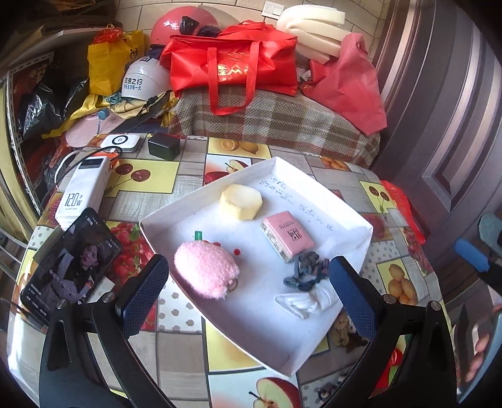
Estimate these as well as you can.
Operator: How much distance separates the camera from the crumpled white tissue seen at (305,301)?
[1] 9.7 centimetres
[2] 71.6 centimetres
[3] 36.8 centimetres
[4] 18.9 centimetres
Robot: 4
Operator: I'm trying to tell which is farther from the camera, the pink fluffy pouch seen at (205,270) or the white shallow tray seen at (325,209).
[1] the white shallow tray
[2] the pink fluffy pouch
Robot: 1
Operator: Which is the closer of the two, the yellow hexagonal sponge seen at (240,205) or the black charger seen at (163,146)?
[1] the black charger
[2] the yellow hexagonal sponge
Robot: 2
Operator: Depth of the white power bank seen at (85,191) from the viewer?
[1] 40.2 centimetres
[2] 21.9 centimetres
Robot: 2
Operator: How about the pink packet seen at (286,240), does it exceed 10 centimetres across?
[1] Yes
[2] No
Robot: 2
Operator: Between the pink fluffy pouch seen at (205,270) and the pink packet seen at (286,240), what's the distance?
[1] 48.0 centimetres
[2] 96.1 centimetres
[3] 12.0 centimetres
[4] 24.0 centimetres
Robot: 3
